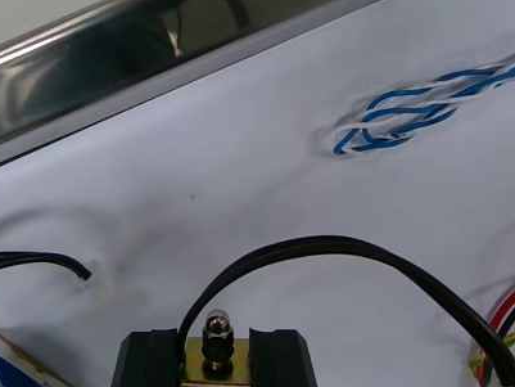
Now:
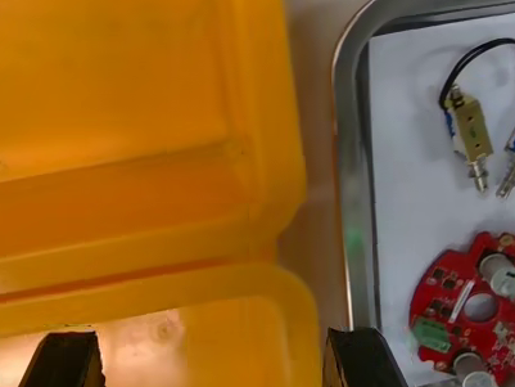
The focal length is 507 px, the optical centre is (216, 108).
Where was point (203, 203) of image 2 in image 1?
out of view
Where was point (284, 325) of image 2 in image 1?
out of view
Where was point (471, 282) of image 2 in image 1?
out of view
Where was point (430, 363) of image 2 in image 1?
out of view
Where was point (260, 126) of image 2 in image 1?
out of view
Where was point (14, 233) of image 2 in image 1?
out of view
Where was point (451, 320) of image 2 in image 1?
out of view
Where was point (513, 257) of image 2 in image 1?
out of view
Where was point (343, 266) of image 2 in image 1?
out of view
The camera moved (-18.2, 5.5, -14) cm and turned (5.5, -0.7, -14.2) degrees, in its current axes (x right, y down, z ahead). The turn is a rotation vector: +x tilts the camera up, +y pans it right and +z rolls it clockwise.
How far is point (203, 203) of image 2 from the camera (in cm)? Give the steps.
Match in image 1: out of view, so can't triangulate
Depth by eye ≈ 19.4 cm
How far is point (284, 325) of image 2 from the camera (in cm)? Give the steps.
Match in image 1: out of view, so can't triangulate
Depth by eye ≈ 19.7 cm
